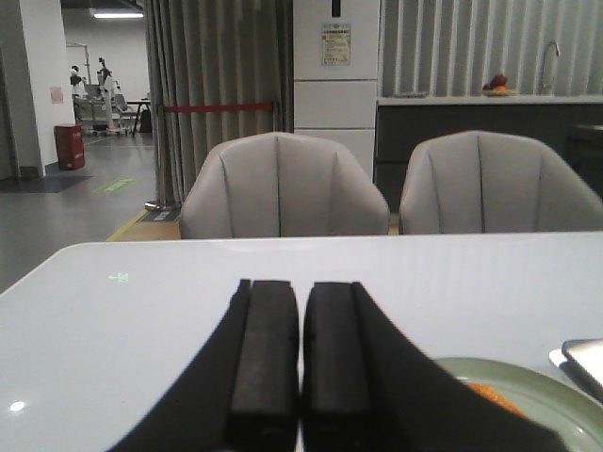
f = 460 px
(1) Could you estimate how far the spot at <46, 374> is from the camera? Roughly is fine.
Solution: It's 47 centimeters away.
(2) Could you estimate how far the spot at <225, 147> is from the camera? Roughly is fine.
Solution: It's 115 centimeters away.
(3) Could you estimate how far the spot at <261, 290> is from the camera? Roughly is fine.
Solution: It's 11 centimeters away.
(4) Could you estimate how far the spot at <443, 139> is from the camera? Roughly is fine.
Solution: It's 124 centimeters away.
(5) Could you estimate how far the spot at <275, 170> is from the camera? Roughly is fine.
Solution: It's 117 centimeters away.
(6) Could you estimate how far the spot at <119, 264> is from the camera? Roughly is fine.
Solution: It's 74 centimeters away.
